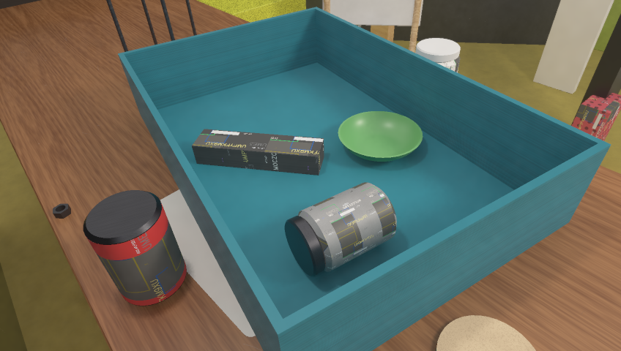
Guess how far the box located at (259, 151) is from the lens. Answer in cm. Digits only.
57.9

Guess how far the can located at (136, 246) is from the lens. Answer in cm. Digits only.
37.4

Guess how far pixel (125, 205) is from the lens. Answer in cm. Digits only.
39.6

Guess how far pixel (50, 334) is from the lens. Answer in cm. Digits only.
129.8

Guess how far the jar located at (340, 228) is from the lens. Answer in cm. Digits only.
41.5

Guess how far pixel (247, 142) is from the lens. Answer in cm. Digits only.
59.6

